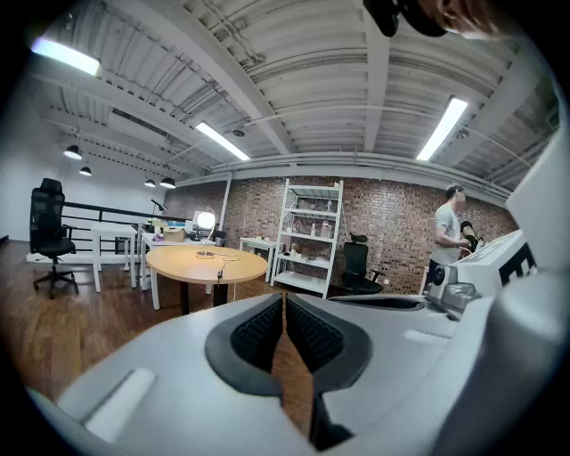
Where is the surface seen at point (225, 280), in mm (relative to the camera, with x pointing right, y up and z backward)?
(-320, -290, -660)

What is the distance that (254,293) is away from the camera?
2013 millimetres

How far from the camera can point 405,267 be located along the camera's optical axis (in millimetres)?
2006

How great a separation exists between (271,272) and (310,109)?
2818 mm

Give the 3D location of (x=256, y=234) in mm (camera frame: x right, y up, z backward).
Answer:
(-734, -188, -3319)

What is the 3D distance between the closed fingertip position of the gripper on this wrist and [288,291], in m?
2.405

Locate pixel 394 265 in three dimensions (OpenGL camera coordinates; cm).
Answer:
(209.2, -73.9, -209.3)

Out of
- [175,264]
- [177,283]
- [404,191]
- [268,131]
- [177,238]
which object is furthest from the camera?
[404,191]

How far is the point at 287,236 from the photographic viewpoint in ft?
9.628

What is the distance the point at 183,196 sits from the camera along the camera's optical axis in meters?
4.947

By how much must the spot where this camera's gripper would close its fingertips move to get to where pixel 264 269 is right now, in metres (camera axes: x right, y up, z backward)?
(-0.160, -0.263, -0.862)

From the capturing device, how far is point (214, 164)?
12.198 feet

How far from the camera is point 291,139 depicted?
254.8cm

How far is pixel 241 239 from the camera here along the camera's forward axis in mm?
2767

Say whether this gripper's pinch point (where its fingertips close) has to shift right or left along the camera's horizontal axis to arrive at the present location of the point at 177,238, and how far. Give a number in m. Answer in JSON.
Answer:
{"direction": "left", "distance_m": 1.163}

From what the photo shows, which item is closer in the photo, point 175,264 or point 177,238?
point 175,264

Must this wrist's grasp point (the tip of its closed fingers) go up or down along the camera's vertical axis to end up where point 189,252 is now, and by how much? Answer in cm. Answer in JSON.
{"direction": "down", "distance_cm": 16.6}

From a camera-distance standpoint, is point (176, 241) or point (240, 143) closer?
point (176, 241)

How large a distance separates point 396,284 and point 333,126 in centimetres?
318.4

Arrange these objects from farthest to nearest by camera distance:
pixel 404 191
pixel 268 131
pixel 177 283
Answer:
pixel 404 191, pixel 268 131, pixel 177 283

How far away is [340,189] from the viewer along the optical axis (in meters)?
2.012

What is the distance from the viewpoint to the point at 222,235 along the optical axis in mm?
3363

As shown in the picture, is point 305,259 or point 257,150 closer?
point 305,259

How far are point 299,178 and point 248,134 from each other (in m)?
1.481

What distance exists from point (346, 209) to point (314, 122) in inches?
68.40

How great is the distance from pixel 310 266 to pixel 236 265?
2.054 meters

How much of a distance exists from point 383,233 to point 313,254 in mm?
1433
